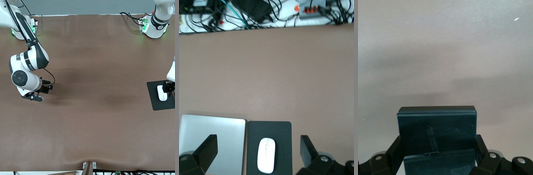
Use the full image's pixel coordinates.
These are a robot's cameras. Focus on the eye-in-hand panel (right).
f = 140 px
The distance between the camera and the phone near x=437, y=127 comes out to 129 mm.
The distance from the camera to the spot at x=530, y=138 is 258 mm.
The distance between the camera and the spot at x=531, y=162 comes out to 97 mm.
The camera is separated from the spot at x=492, y=39 by 193 mm.
The range from the camera to the spot at x=456, y=78 is 212 mm.
The depth of the spot at x=367, y=90 is 215 mm.
